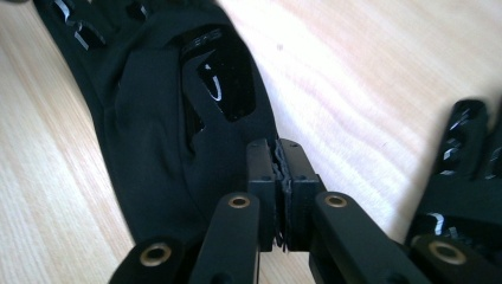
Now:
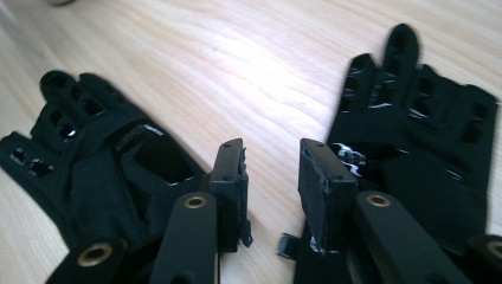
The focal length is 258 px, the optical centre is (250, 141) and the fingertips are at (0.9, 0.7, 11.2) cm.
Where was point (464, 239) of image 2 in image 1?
out of view
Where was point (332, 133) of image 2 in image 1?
[425, 196]
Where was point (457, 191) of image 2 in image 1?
out of view
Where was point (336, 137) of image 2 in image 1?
[431, 204]
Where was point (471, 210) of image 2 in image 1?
out of view
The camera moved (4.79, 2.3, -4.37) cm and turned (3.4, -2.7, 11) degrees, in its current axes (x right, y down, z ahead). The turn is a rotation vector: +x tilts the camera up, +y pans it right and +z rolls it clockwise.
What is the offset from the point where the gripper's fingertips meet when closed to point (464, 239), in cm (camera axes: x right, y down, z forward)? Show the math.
In image 1: out of view, so can't triangulate
Depth: about 13.2 cm
Right of the camera: about 11.1 cm
Down from the camera: about 5.1 cm
Offset = (right, down, depth) - fingertips = (11.1, 5.1, 13.2) - (0.9, 0.7, 11.2) = (10.2, 4.4, 2.0) cm
Between the fingers? no
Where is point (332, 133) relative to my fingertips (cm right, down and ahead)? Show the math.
In image 1: (425, 196)
Lens distortion: small
Corrected for the turn = (425, 196) rotated by (-3.4, 2.7, -11) degrees = (455, 177)
Parallax in x = 455 - 332 = 123 px
Pixels from centre = 455 - 250 = 205 px
Depth = (focal length * move right - pixels from centre * move ahead) / parallax = (258 * 4.79 - 205 * (-4.37)) / 123 = (1235.82 - (-895.85)) / 123 = 2131.67 / 123 = 17.3 cm
Right of the camera = (x - centre x) * depth / focal length = (332 - 250) * 17.3 / 258 = 5.5 cm
Down from the camera = (y - centre y) * depth / focal length = (133 - 141) * 17.3 / 258 = -0.5 cm
Offset = (right, down, depth) - fingertips = (5.5, -0.5, 17.3) - (0.9, 0.7, 11.2) = (4.6, -1.2, 6.1) cm
Between the fingers? no
